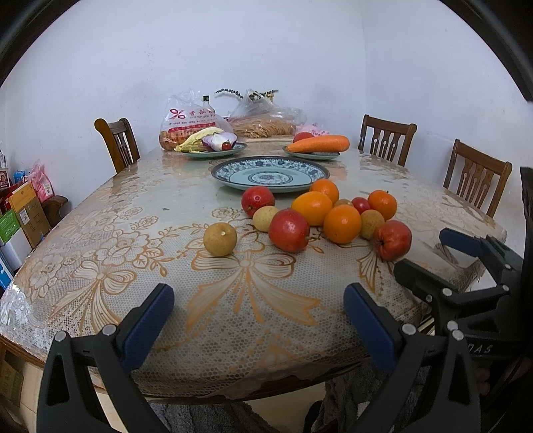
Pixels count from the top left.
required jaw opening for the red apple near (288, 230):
30mm
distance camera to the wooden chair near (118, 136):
780mm
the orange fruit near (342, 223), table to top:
31mm
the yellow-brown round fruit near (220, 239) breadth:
24mm
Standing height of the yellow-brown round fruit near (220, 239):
24mm
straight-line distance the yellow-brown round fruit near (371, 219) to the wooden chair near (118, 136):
1112mm
